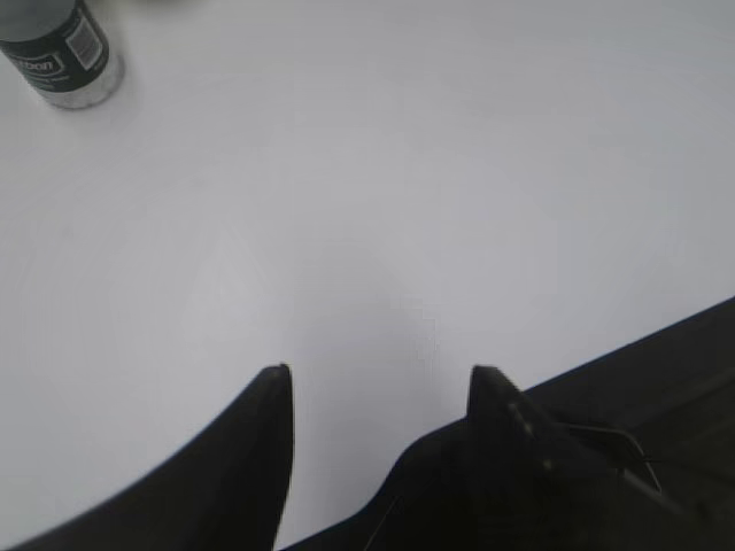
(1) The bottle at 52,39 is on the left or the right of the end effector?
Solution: left
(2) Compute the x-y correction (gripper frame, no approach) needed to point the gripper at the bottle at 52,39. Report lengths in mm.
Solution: left 183, up 75
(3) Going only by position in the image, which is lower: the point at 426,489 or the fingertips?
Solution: the point at 426,489
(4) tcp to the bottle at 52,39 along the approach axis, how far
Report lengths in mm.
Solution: 244
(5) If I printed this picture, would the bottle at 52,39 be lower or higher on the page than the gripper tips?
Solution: higher
